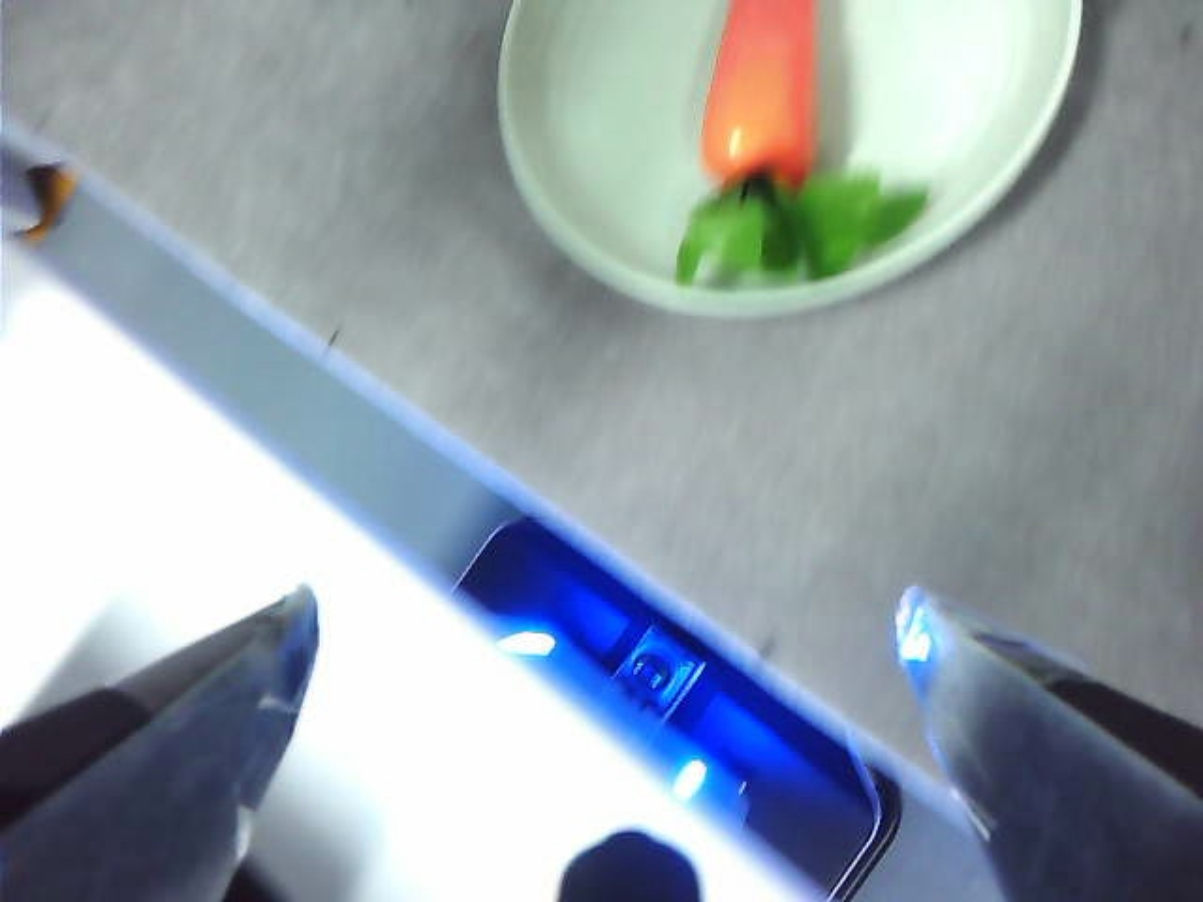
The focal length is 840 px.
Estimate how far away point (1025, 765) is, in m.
0.102
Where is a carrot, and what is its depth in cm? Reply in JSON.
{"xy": [762, 130], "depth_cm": 27.5}
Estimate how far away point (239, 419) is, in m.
0.395
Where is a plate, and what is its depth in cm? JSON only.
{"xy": [942, 93], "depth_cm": 29.7}
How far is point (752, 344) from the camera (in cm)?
30.9
